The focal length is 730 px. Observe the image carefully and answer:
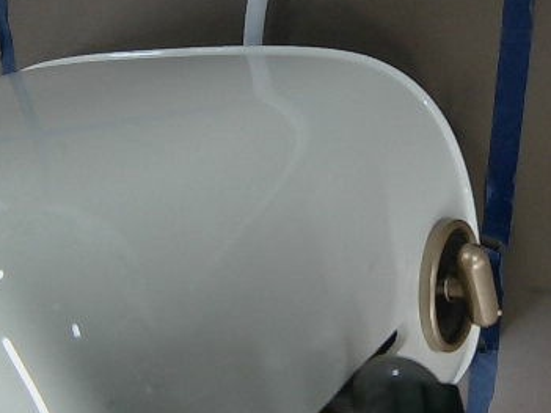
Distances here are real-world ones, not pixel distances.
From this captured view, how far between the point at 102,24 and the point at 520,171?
0.613 feet

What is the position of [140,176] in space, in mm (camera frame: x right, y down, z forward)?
(-27, -6, 152)

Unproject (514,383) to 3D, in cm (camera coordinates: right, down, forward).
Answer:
(8.7, 6.5, 26.0)

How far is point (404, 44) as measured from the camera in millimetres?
239

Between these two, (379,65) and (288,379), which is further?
(379,65)

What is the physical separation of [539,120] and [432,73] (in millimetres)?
39

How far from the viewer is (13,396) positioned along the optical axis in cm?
12.9

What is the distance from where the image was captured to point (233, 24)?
27.7cm

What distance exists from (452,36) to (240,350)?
0.134m

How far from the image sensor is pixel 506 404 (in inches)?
10.43

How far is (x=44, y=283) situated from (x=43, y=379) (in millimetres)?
16

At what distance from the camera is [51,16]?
331 millimetres

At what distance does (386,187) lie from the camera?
0.188 metres

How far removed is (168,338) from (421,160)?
0.098 metres

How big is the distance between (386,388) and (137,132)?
7.8 cm

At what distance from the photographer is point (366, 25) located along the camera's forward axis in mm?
245

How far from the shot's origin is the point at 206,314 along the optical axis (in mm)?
142

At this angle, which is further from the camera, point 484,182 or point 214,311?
point 484,182

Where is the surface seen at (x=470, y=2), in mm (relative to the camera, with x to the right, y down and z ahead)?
(61, -65, 222)

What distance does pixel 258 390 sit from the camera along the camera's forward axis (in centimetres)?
14.6

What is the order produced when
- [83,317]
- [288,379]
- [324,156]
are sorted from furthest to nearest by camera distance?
[324,156] → [288,379] → [83,317]

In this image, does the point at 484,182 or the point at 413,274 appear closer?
the point at 413,274

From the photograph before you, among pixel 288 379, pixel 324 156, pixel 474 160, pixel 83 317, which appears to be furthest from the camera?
pixel 474 160
